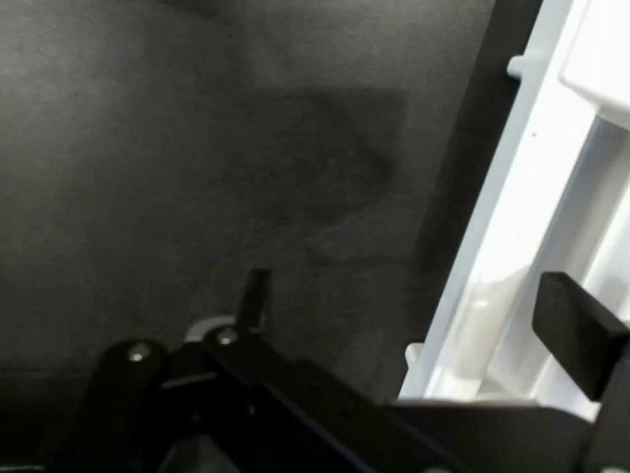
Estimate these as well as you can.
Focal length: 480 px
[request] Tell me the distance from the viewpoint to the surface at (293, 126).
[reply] ~19.2 cm.
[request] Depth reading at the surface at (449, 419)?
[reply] ~9.0 cm.
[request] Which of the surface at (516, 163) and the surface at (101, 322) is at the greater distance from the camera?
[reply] The surface at (101, 322).
